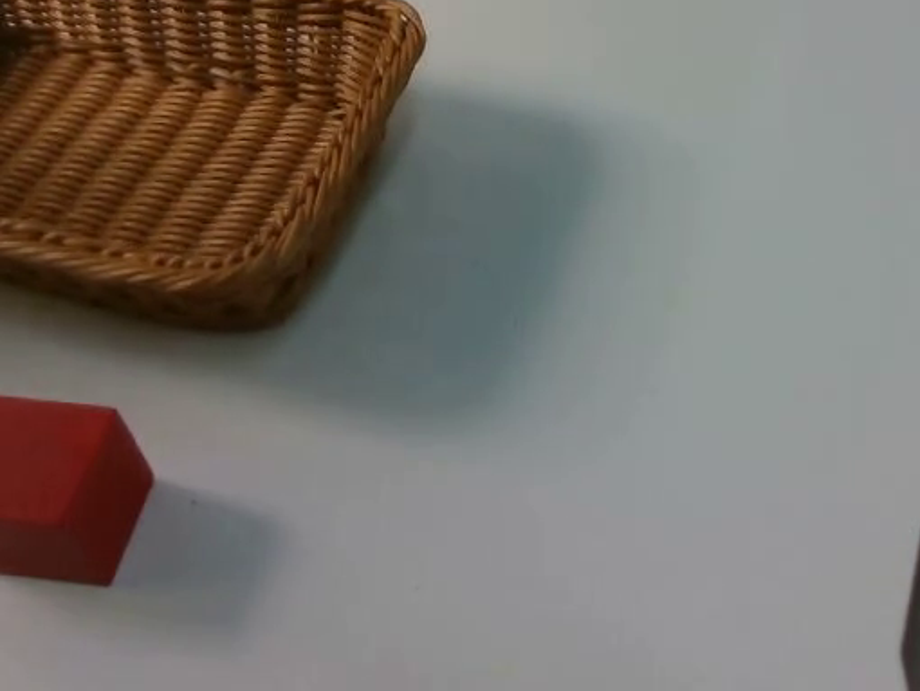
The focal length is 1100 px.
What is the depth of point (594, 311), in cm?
50.7
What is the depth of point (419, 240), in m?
0.537
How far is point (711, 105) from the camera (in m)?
0.605
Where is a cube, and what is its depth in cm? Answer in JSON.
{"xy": [64, 484], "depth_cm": 38.9}
